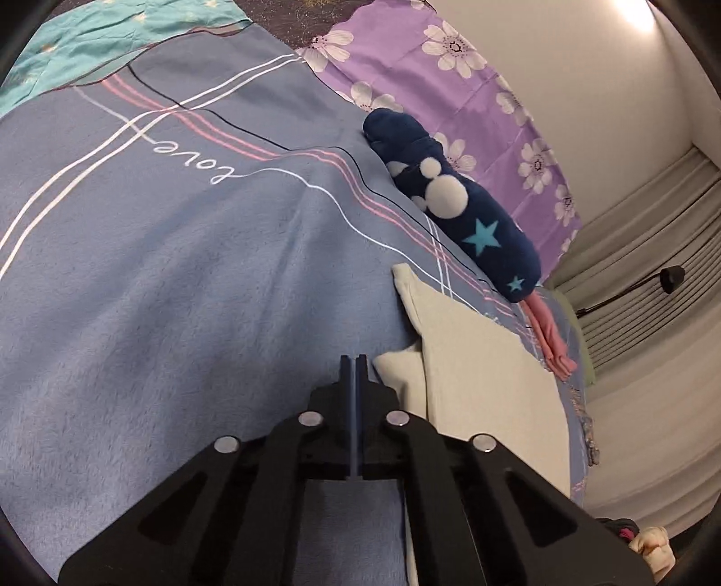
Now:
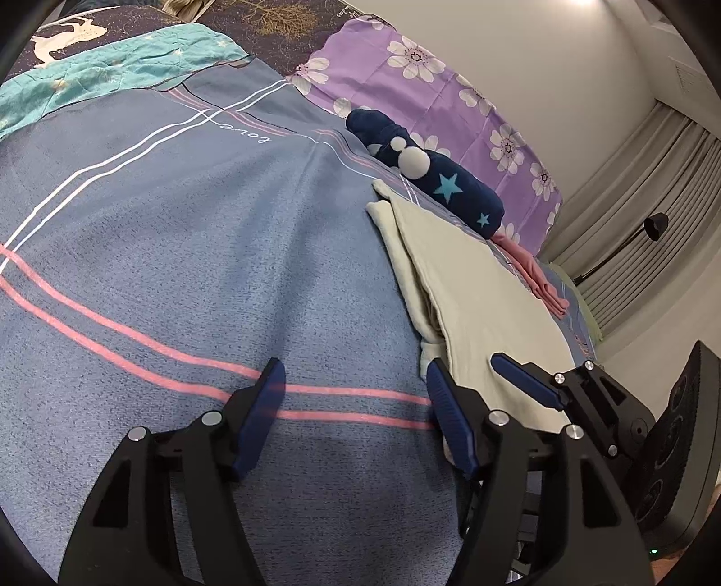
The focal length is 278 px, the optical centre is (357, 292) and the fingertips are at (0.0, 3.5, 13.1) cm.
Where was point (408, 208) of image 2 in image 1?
[437, 316]
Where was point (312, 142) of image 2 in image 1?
[301, 186]
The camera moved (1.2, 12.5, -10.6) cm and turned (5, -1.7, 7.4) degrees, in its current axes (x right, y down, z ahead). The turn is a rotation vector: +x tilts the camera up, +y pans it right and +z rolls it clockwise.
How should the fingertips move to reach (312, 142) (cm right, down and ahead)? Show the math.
Same point in image 1: (301, 186)
Lens distortion: too large to triangulate
Estimated depth: about 28.1 cm
Right of the camera: about -5.1 cm
Down from the camera: about -17.2 cm
From the fingertips = (right, down, depth) - fingertips = (-5.1, -17.2, 28.1) - (0.0, 3.5, 13.1) = (-5.1, -20.7, 15.0) cm
Would the fingertips close on that exact spot? no
